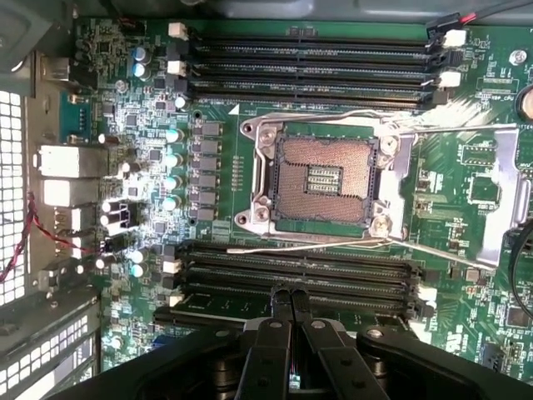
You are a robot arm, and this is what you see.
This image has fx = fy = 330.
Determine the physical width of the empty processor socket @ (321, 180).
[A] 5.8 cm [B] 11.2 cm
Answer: [A]
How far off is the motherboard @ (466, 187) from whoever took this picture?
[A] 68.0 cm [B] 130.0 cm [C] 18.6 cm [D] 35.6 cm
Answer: [C]
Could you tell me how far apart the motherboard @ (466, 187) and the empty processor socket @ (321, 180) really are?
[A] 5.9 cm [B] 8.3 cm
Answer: [B]
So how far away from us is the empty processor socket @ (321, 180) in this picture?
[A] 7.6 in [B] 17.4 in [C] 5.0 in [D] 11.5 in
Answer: [A]
